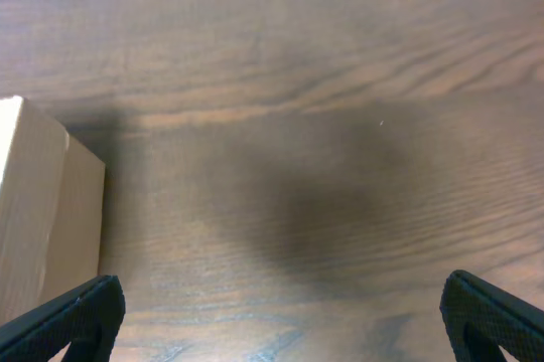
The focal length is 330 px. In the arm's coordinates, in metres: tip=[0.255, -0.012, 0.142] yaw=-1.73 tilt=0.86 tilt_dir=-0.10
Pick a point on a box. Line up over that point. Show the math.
Box: pixel (29, 174)
Going straight down, the gripper lands at: (288, 317)
Offset right in the image ~ -0.151 m
Offset up in the image ~ 0.074 m
Image right, in the arm's axes = (cos(yaw), sin(yaw)) = (cos(-1.73), sin(-1.73)) = (-0.159, -0.987)
Image up, in the arm's axes = (-sin(yaw), cos(yaw)) = (0.987, -0.159)
Move = offset right * image right + offset up * image up = -0.151 * (-0.159, -0.987) + 0.074 * (0.987, -0.159) = (0.097, 0.137) m
Goal = tip + move = (0.255, -0.012) + (0.097, 0.137) = (0.352, 0.125) m
Length of the move = sqrt(0.097**2 + 0.137**2) = 0.168 m
Already lined up (within 0.02 m)? 0.168 >= 0.02, so no
